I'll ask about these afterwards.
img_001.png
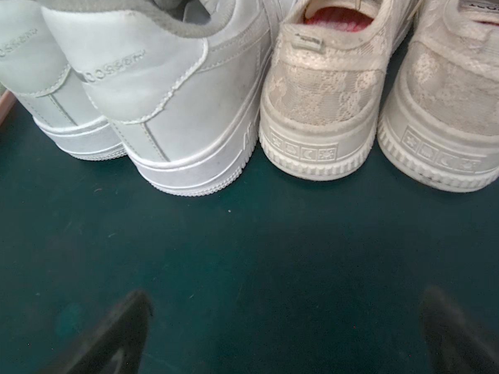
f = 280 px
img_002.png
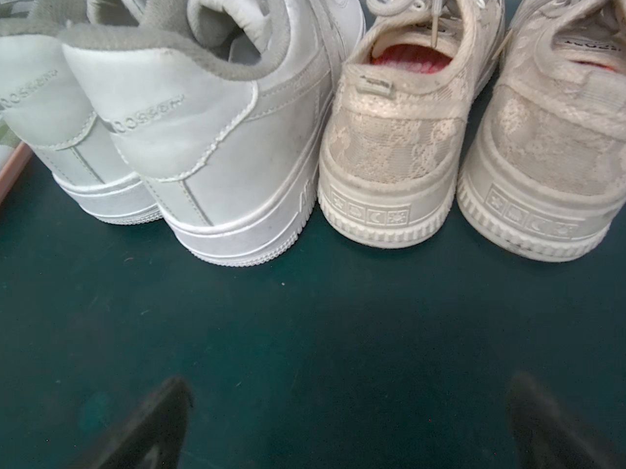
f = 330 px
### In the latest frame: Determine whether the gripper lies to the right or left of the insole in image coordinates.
left

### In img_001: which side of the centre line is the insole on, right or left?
right

